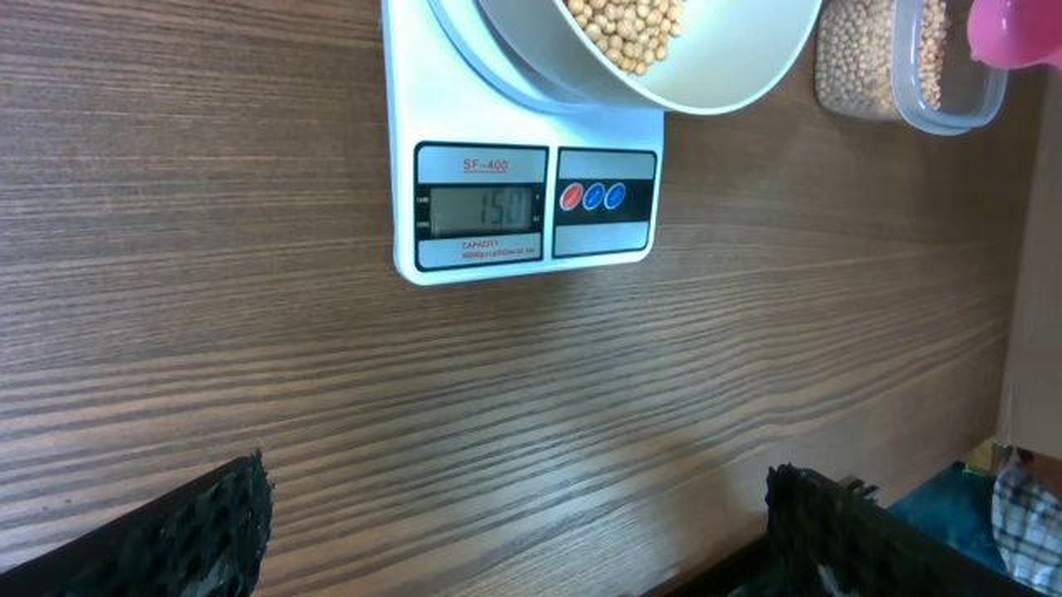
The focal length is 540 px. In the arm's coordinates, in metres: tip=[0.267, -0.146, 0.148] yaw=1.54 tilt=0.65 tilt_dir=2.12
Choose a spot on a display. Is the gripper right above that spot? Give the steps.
Display: at (473, 209)
Where the gripper would land: (328, 337)
Gap right in the picture: about 0.060 m
Gap up in the picture: about 0.056 m
Picture right, in the arm's axes = (cos(yaw), sin(yaw)) = (cos(1.54), sin(1.54)) = (0.031, 1.000)
Picture up, in the arm's axes = (-sin(yaw), cos(yaw)) = (-1.000, 0.031)
Move = gap right * picture right + gap up * picture up = 0.060 * (0.031, 1.000) + 0.056 * (-1.000, 0.031) = (-0.054, 0.062) m
Target = tip + move = (0.267, -0.146) + (-0.054, 0.062) = (0.213, -0.084) m
Distance to move = sqrt((-0.054)^2 + 0.062^2) = 0.082 m
Lined up (within 0.02 m)? 0.082 >= 0.02, so no
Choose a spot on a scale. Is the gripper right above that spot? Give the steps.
Scale: at (525, 165)
Where the gripper would land: (328, 337)
Gap right in the picture: about 0.087 m
Gap up in the picture: about 0.078 m
Picture right, in the arm's axes = (cos(yaw), sin(yaw)) = (cos(1.54), sin(1.54)) = (0.031, 1.000)
Picture up, in the arm's axes = (-sin(yaw), cos(yaw)) = (-1.000, 0.031)
Move = gap right * picture right + gap up * picture up = 0.087 * (0.031, 1.000) + 0.078 * (-1.000, 0.031) = (-0.075, 0.089) m
Target = tip + move = (0.267, -0.146) + (-0.075, 0.089) = (0.192, -0.057) m
Distance to move = sqrt((-0.075)^2 + 0.089^2) = 0.116 m
Lined up (within 0.02 m)? 0.116 >= 0.02, so no
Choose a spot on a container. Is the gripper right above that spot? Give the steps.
Container: at (898, 72)
Where the gripper would land: (328, 337)
Gap right in the picture: about 0.341 m
Gap up in the picture: about 0.152 m
Picture right, in the arm's axes = (cos(yaw), sin(yaw)) = (cos(1.54), sin(1.54)) = (0.031, 1.000)
Picture up, in the arm's axes = (-sin(yaw), cos(yaw)) = (-1.000, 0.031)
Move = gap right * picture right + gap up * picture up = 0.341 * (0.031, 1.000) + 0.152 * (-1.000, 0.031) = (-0.141, 0.346) m
Target = tip + move = (0.267, -0.146) + (-0.141, 0.346) = (0.126, 0.200) m
Distance to move = sqrt((-0.141)^2 + 0.346^2) = 0.374 m
Lined up (within 0.02 m)? 0.374 >= 0.02, so no
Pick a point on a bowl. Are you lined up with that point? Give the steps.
Bowl: at (735, 50)
Where the gripper would land: (328, 337)
Gap right in the picture: about 0.158 m
Gap up in the picture: about 0.126 m
Picture right, in the arm's axes = (cos(yaw), sin(yaw)) = (cos(1.54), sin(1.54)) = (0.031, 1.000)
Picture up, in the arm's axes = (-sin(yaw), cos(yaw)) = (-1.000, 0.031)
Move = gap right * picture right + gap up * picture up = 0.158 * (0.031, 1.000) + 0.126 * (-1.000, 0.031) = (-0.121, 0.162) m
Target = tip + move = (0.267, -0.146) + (-0.121, 0.162) = (0.146, 0.016) m
Distance to move = sqrt((-0.121)^2 + 0.162^2) = 0.202 m
Lined up (within 0.02 m)? 0.202 >= 0.02, so no
